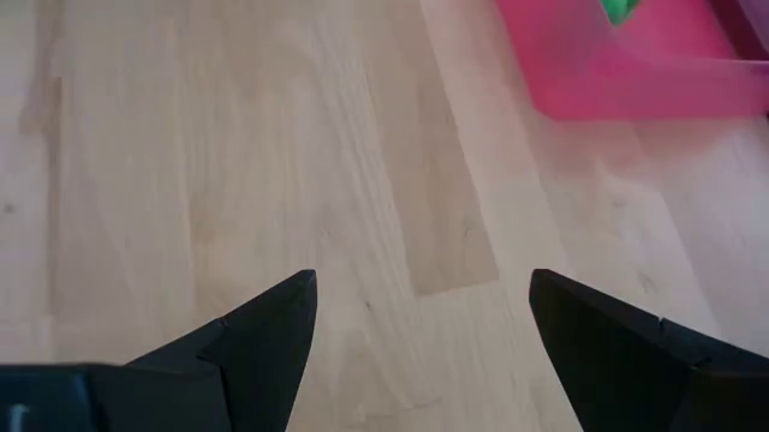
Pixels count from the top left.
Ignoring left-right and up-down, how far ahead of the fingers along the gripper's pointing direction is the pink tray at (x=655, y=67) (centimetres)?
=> about 10.6 centimetres
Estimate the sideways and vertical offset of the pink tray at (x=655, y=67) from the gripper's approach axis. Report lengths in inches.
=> 4.7 inches right; 2.3 inches up
